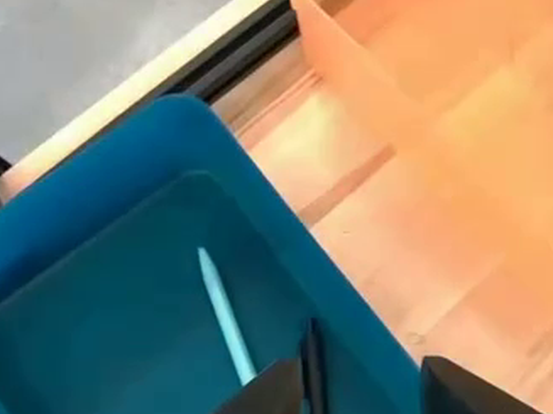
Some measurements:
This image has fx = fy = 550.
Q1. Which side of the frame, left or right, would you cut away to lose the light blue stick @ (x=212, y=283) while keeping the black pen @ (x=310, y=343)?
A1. left

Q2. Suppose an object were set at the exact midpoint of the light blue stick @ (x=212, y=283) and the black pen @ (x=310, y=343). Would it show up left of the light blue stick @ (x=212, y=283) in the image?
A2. no

